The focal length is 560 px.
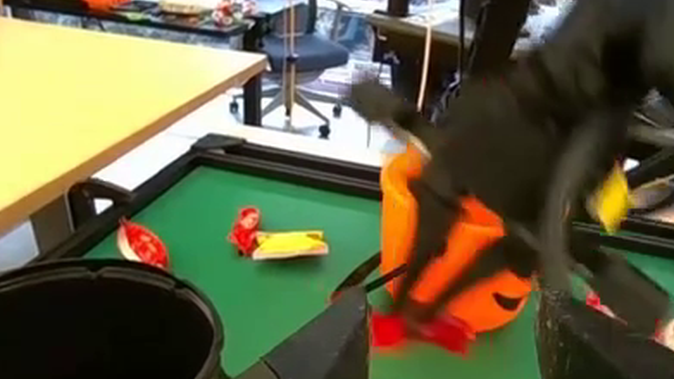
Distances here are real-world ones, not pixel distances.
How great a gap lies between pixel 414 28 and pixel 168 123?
521mm

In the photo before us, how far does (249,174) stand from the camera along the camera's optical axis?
800mm

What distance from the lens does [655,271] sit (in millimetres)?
641

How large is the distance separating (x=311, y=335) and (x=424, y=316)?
226 mm

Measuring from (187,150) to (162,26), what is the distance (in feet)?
4.367

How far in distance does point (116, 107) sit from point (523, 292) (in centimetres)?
72.3

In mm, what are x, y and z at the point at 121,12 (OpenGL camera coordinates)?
(-744, 611, -2040)

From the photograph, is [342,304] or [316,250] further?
[316,250]

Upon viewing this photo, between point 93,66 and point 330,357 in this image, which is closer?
point 330,357

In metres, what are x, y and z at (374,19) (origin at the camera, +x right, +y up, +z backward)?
(0.082, 0.355, -1.189)

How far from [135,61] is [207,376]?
40.26 inches

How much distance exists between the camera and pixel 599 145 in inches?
9.35

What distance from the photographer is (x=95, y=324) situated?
1.280ft

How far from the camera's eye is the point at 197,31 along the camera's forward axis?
6.480 feet

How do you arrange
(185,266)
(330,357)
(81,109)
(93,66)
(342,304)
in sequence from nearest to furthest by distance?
(330,357)
(342,304)
(185,266)
(81,109)
(93,66)

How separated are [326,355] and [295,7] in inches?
106.87

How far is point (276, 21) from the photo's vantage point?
2.382m

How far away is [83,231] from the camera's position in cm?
61.9

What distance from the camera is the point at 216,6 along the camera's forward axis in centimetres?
215.4

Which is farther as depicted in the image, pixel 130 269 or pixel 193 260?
pixel 193 260

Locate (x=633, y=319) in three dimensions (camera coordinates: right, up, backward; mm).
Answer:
(130, -57, -231)

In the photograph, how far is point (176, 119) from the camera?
3.145 ft

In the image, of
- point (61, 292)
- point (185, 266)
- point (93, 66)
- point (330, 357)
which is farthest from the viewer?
point (93, 66)
